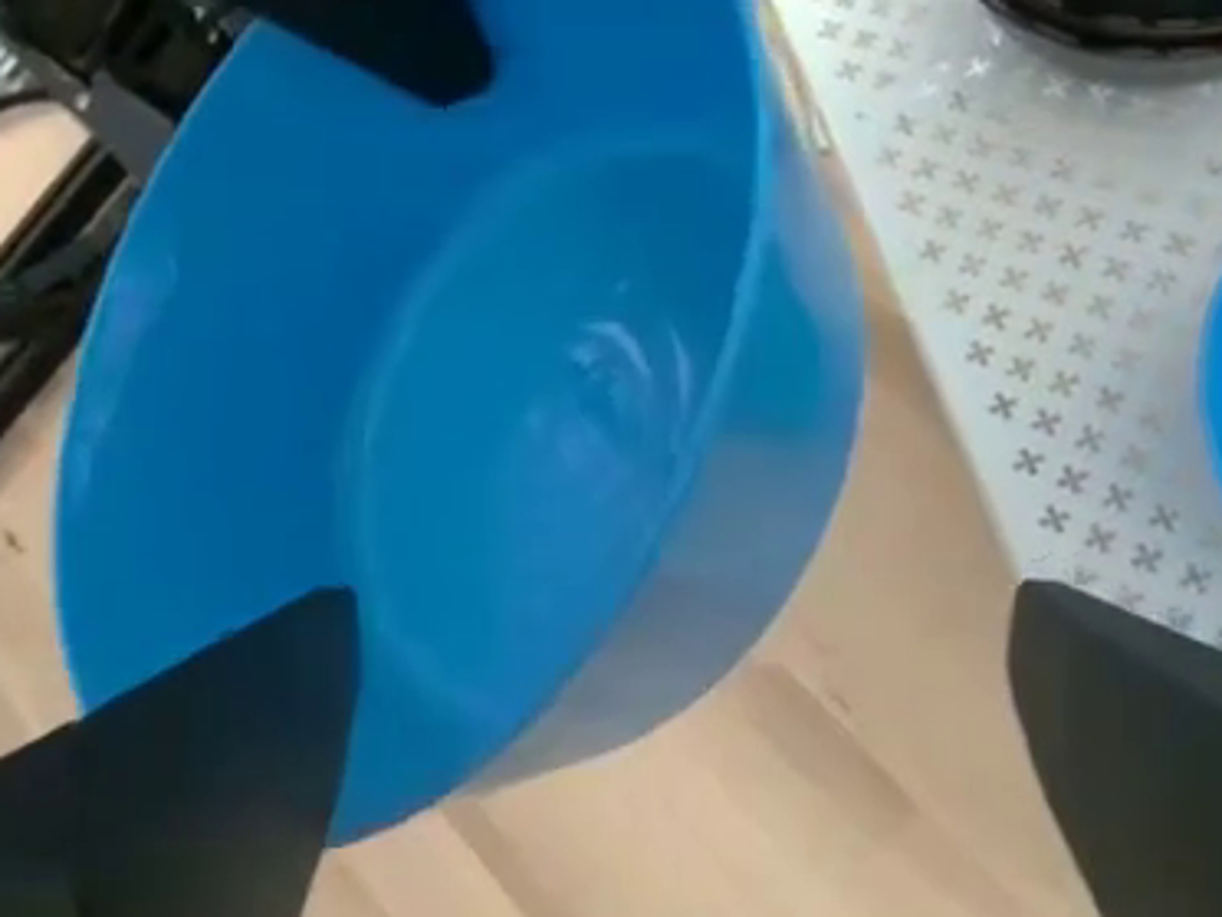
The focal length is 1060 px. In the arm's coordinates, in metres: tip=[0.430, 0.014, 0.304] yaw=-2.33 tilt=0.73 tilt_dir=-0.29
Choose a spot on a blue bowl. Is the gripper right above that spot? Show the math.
Blue bowl: at (474, 369)
Spot straight below the gripper: (693, 627)
Error right in the image ≈ -0.047 m
Error up in the image ≈ 0.048 m
Image right, in the arm's axes = (cos(yaw), sin(yaw)) = (cos(-2.33), sin(-2.33)) = (-0.688, -0.725)
Image up, in the arm's axes = (-sin(yaw), cos(yaw)) = (0.725, -0.688)
Move = error right × image right + error up × image up = -0.047 × (-0.688, -0.725) + 0.048 × (0.725, -0.688) = (0.067, 0.001) m
New position = tip + move = (0.430, 0.014) + (0.067, 0.001) = (0.497, 0.015) m
Distance to move = √(0.067² + 0.001²) = 0.067 m
Lined up (within 0.02 m)? 0.067 ≥ 0.02, so no
